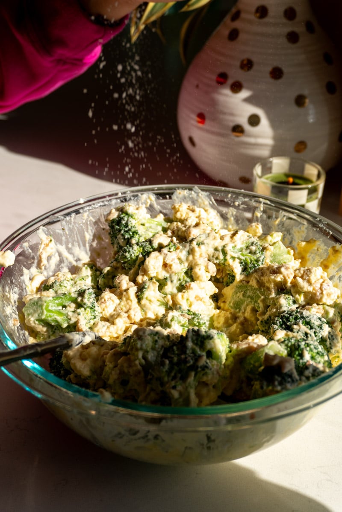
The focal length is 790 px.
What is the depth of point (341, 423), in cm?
46.4
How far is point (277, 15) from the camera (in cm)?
62.5
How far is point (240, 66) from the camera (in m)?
0.64
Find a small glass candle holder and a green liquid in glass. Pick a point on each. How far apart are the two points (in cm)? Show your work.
Small glass candle holder: at (290, 181), depth ≈ 62.5 cm
Green liquid in glass: at (287, 178), depth ≈ 62.7 cm
Gap across the image ≈ 0.3 cm
Depth gap = 62.7 - 62.5 = 0.2 cm
Total distance = √(gap across the image² + depth gap²) = √(0.3² + 0.2²) = 0.4 cm
